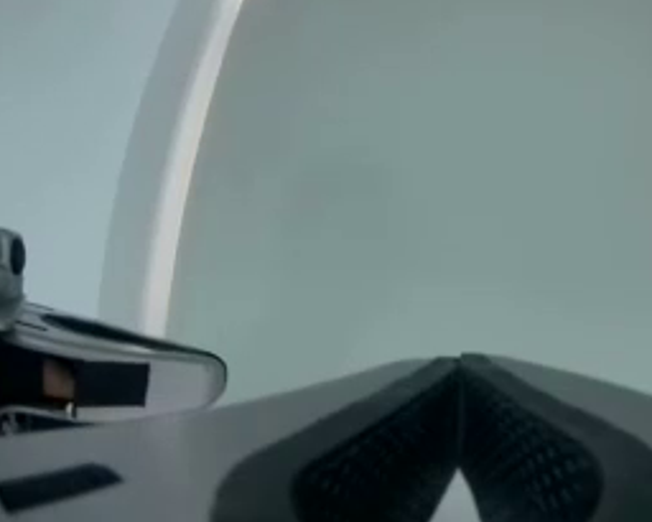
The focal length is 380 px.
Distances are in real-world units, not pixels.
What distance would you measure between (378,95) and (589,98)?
41.3 centimetres

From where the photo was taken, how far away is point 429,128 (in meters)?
0.648

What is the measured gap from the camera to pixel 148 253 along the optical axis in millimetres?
759

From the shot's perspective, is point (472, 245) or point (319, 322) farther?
point (319, 322)

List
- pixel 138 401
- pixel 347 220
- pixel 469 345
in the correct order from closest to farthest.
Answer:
pixel 138 401 < pixel 469 345 < pixel 347 220

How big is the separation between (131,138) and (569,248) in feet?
2.596

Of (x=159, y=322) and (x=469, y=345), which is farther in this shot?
(x=159, y=322)

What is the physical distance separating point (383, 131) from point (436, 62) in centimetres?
17.5

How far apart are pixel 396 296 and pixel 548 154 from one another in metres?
0.371

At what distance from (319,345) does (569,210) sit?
49.4cm

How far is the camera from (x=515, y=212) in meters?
0.595

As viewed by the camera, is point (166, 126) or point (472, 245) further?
point (166, 126)

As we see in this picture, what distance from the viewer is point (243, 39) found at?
31.28 inches

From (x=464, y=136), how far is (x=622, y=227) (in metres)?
0.333

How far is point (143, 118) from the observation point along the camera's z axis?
0.696 m

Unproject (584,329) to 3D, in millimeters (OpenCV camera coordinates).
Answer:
(415, 138, 557)

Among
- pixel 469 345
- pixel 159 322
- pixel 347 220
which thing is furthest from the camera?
pixel 159 322

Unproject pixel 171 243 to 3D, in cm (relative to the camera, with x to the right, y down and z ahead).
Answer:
(-30.4, -2.7, 79.7)

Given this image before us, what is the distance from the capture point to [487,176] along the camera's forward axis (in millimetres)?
612

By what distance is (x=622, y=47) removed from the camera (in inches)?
20.39

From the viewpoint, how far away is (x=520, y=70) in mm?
590

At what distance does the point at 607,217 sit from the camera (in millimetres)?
541

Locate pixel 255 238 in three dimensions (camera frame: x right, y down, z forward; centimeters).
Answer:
(-13.0, -4.0, 75.1)
